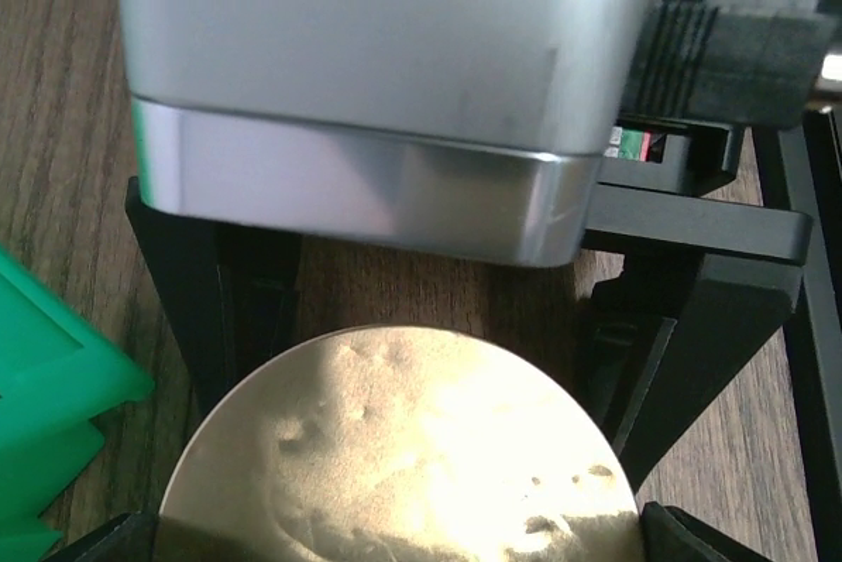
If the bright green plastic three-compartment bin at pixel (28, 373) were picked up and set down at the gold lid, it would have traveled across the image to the right.
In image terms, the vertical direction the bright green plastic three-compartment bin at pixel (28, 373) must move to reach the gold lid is down.
